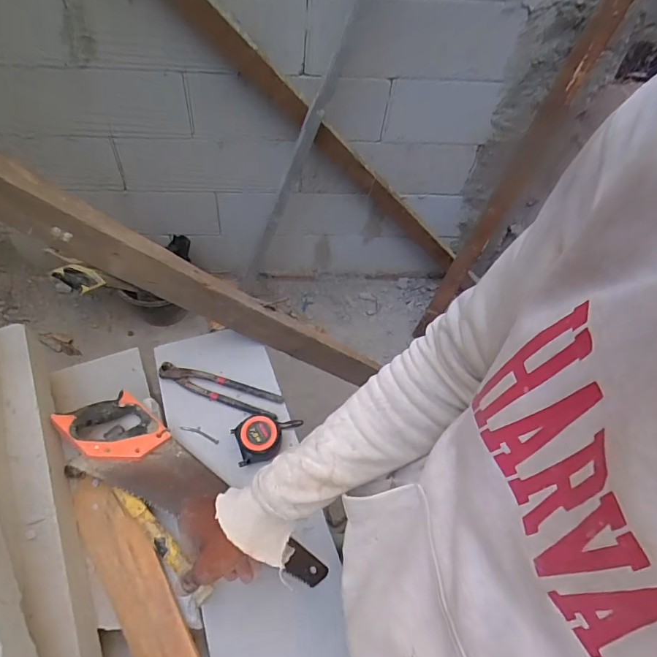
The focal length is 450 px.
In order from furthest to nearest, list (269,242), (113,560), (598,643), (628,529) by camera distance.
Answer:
(269,242) → (113,560) → (598,643) → (628,529)

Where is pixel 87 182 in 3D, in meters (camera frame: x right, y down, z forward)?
(-0.807, -0.488, 1.456)

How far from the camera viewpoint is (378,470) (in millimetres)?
466

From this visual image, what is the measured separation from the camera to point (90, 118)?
130.6 centimetres

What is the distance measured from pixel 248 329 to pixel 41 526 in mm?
419

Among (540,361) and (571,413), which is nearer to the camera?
(571,413)

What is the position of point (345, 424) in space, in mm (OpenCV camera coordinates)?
(16, 98, 456)

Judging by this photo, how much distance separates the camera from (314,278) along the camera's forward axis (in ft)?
6.683

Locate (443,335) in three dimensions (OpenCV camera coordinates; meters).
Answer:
(0.111, 0.006, 0.439)

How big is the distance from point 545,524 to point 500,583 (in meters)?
0.067

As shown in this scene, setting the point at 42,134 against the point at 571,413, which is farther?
the point at 42,134

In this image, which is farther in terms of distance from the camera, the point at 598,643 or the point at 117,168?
the point at 117,168

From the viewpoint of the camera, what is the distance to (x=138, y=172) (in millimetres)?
1489

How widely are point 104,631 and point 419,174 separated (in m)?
1.589

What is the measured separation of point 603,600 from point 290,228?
1.706 m

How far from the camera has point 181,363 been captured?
2.699 feet

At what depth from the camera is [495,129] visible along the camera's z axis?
5.026 ft

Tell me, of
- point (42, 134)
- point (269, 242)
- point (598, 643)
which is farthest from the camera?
point (269, 242)

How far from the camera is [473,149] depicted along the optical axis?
1621 millimetres

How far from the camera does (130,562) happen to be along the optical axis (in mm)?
583

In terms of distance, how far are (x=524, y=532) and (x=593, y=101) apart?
1.627m

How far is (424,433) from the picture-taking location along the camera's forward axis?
448 mm

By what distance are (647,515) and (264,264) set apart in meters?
1.820
